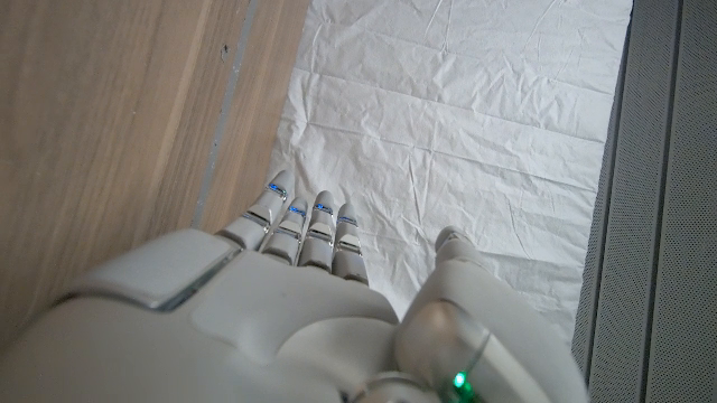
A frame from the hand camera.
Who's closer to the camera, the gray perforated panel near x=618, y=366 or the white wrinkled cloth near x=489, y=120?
The white wrinkled cloth

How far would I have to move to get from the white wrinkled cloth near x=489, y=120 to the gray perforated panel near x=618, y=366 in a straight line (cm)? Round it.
Around 128 cm

